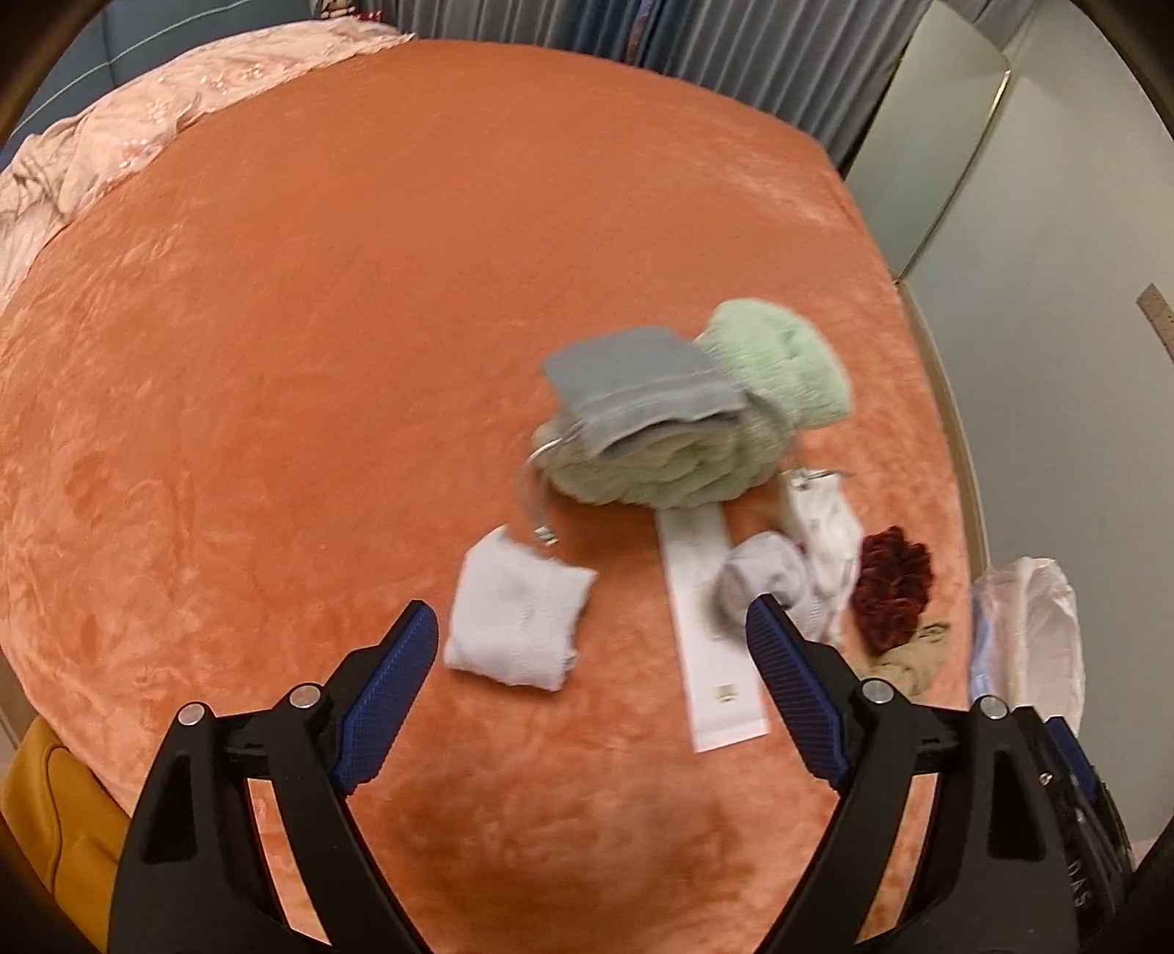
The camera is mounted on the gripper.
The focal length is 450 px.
Input: If a crop box centered on the white sock seen at (519, 601) were slid until it was centered on the white strip seen at (723, 687), would it slide left or right?
Output: right
Input: From the camera's viewpoint, on which side of the white strip seen at (723, 687) is the white sock seen at (519, 601) not located: left or right?
Output: right
